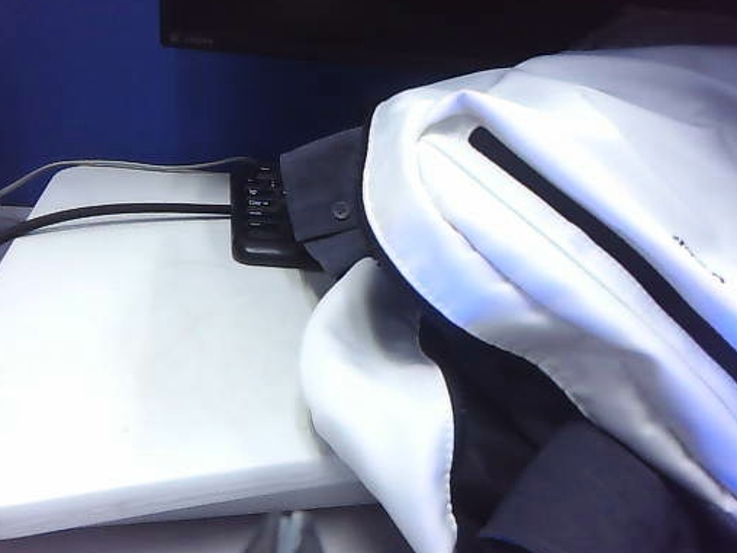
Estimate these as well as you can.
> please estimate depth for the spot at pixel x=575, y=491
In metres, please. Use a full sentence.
The range from the camera to the spot at pixel x=575, y=491 is 0.226 m.
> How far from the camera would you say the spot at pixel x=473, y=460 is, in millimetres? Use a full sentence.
The distance from the camera to the spot at pixel x=473, y=460 is 270 mm.
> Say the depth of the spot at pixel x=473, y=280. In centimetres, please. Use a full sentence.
In camera coordinates, the spot at pixel x=473, y=280 has a depth of 24.4 cm.
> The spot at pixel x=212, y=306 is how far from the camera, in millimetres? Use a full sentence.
In this image, the depth of the spot at pixel x=212, y=306 is roughly 409 mm.
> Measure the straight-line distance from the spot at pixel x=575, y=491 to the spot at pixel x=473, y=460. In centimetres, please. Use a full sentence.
The vector from the spot at pixel x=575, y=491 to the spot at pixel x=473, y=460 has a length of 5.2 cm.
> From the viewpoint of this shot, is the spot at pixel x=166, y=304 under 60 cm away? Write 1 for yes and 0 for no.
1
